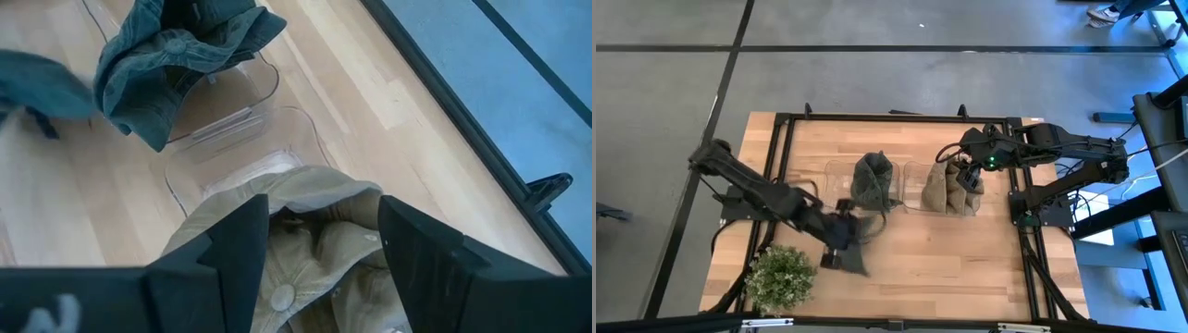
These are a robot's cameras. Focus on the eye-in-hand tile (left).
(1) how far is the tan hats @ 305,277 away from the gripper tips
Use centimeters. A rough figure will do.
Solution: Approx. 9cm.
